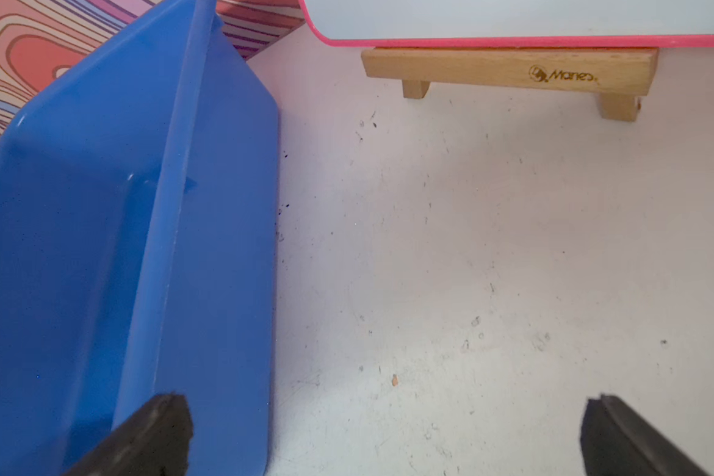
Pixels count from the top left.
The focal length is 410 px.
(1) up/down in my cam frame to face the wooden stand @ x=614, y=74
Solution: up
(2) gripper pushed 30 cm where it points... still short of the wooden stand? Return a boolean.
Solution: False
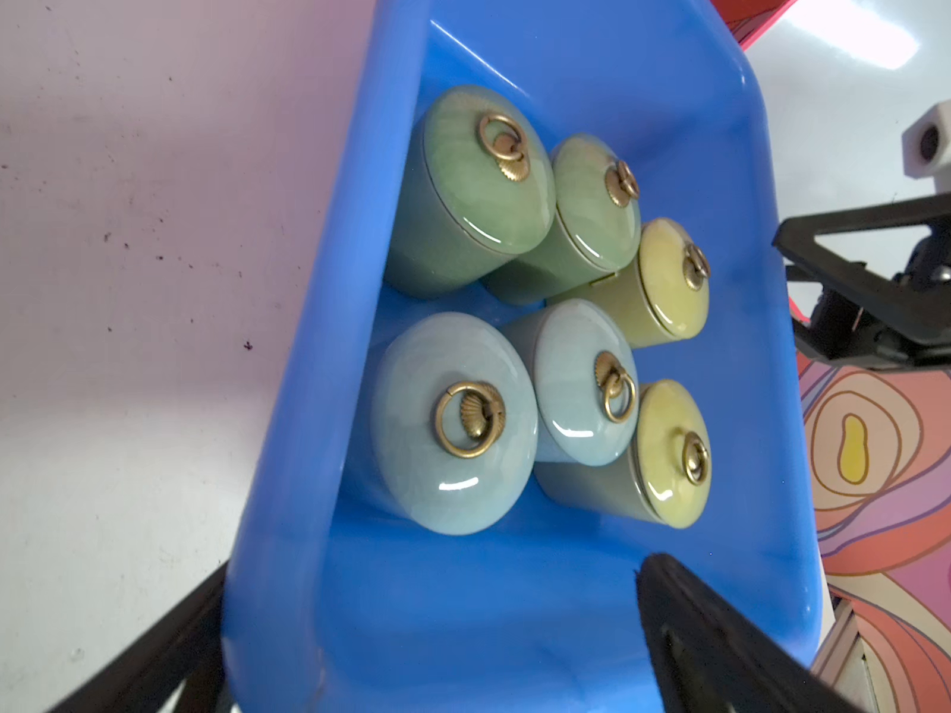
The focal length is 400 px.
(3) up/down in my cam frame to face the blue basket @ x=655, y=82
Solution: up
(4) gripper pushed 20 cm where it points... still short of the blue basket? Return a boolean.
Solution: True
